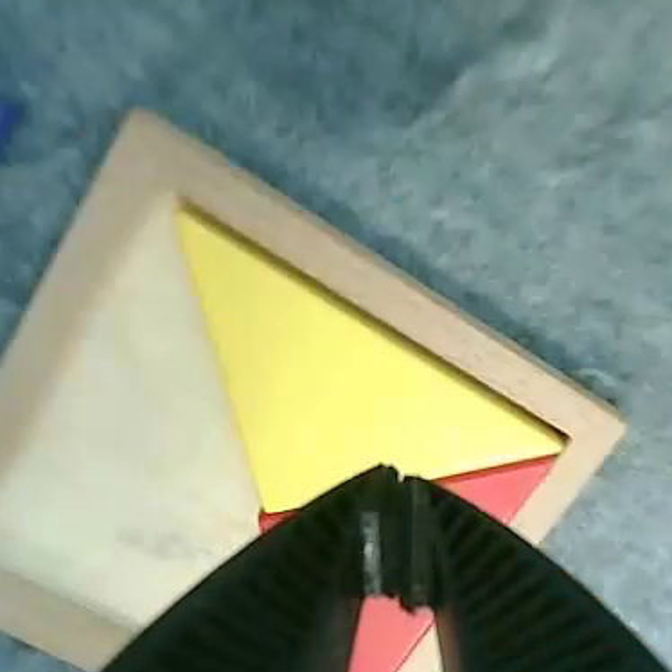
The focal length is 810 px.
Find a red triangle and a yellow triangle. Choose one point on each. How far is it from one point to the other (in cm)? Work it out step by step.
Red triangle: at (500, 489), depth: about 18.2 cm
Yellow triangle: at (344, 372), depth: about 17.2 cm
Difference in the image plane: about 4.3 cm
Depth difference = 18.2 - 17.2 = 1.0 cm
Straight-line distance = sqrt(difference in the image plane^2 + depth difference^2) = sqrt(4.3^2 + 1.0^2) = 4.4 cm
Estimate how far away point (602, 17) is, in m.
0.16
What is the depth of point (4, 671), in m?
0.20
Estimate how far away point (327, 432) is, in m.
0.18
